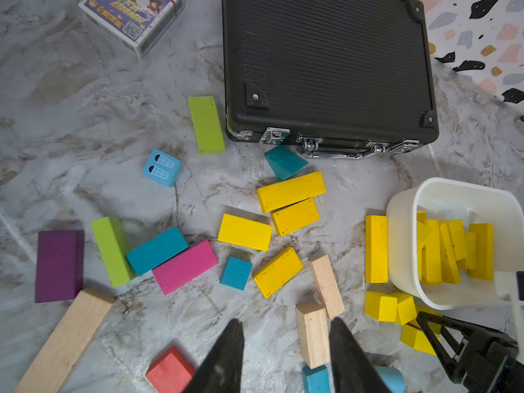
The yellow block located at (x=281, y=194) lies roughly 0.193 meters from the fingertips.
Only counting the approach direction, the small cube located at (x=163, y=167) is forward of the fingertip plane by 0.162 meters.
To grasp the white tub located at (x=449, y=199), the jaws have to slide right.
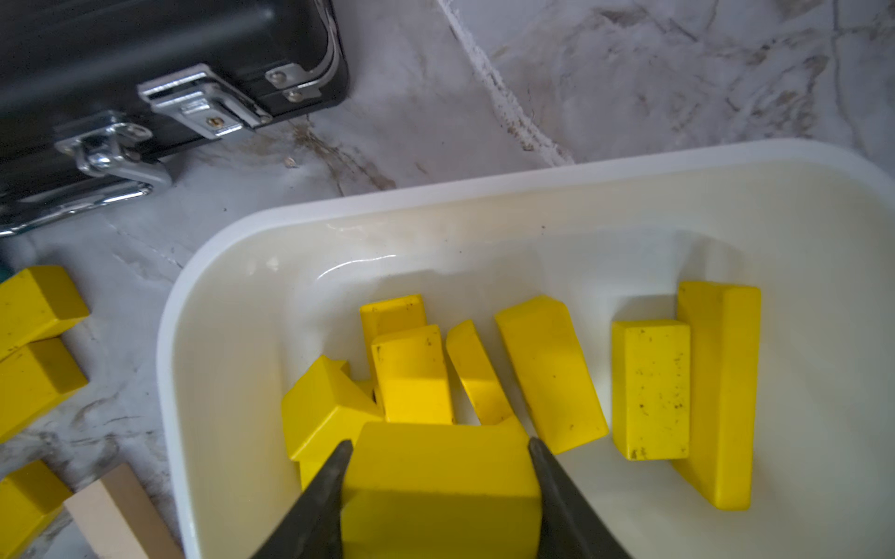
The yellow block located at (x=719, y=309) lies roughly 0.128 meters from the fingertips.
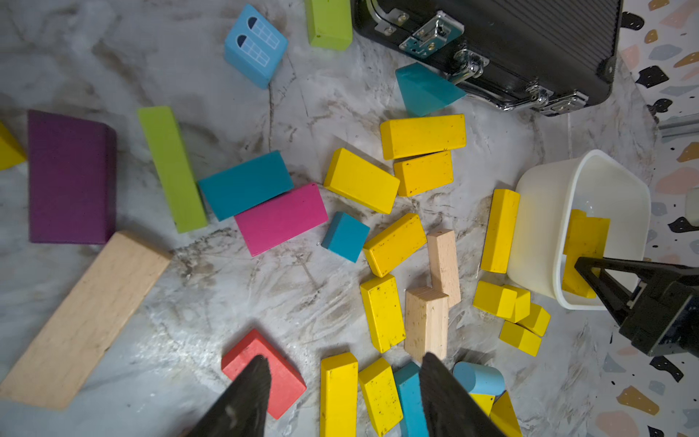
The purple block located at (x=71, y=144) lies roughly 0.164 meters from the fingertips.
